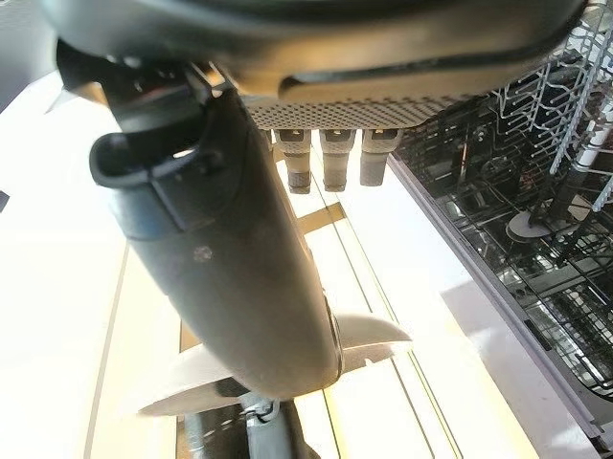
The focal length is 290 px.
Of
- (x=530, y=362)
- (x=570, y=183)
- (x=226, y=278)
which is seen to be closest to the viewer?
(x=226, y=278)

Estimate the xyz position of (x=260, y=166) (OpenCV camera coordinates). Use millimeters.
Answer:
(-9, -14, 56)

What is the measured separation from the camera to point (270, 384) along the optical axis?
0.09m

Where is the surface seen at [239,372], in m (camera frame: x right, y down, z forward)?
(-0.019, 0.039, 0.084)

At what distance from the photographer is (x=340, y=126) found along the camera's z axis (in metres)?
0.10

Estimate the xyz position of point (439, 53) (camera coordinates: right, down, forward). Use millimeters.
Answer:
(20, -27, 43)

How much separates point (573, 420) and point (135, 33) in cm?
34.3

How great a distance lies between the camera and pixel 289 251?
0.217ft

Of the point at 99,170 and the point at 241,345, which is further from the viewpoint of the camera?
the point at 241,345

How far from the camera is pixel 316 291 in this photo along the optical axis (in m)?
0.08

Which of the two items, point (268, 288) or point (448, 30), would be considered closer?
point (448, 30)

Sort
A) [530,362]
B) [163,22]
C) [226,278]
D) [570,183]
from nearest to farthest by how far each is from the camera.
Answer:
[163,22] → [226,278] → [530,362] → [570,183]

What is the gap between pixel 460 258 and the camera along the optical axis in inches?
13.71

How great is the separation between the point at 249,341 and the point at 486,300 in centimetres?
31.0

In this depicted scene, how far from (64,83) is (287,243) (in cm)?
4.8

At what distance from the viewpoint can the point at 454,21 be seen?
0.04 meters

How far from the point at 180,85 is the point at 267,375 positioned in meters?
0.08

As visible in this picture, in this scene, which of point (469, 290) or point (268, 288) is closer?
point (268, 288)

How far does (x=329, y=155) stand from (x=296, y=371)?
0.13m

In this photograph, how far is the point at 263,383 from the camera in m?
0.09

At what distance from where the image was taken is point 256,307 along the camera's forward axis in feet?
0.22

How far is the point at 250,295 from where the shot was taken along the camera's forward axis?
0.07 metres
